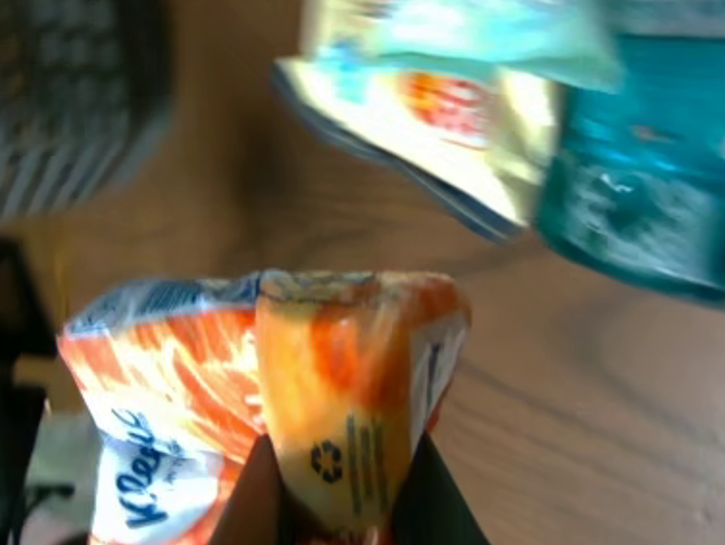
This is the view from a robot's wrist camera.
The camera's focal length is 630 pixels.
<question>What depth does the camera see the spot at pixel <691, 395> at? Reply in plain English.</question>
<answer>The spot at pixel <691, 395> is at a depth of 21.4 cm.</answer>
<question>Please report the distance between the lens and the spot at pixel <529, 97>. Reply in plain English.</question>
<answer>Relative to the camera, the spot at pixel <529, 97> sits at a depth of 22.0 cm.</answer>
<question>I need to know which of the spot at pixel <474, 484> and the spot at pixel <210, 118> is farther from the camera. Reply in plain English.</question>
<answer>Between the spot at pixel <474, 484> and the spot at pixel <210, 118>, the one lying at greater depth is the spot at pixel <210, 118>.</answer>
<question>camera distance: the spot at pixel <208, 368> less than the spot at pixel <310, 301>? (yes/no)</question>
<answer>no</answer>
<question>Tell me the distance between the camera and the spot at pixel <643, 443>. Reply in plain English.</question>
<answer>The spot at pixel <643, 443> appears at a camera distance of 22.9 cm.</answer>
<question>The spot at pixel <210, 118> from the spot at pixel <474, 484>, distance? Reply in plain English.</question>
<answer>The spot at pixel <474, 484> lies at a distance from the spot at pixel <210, 118> of about 31.0 cm.</answer>
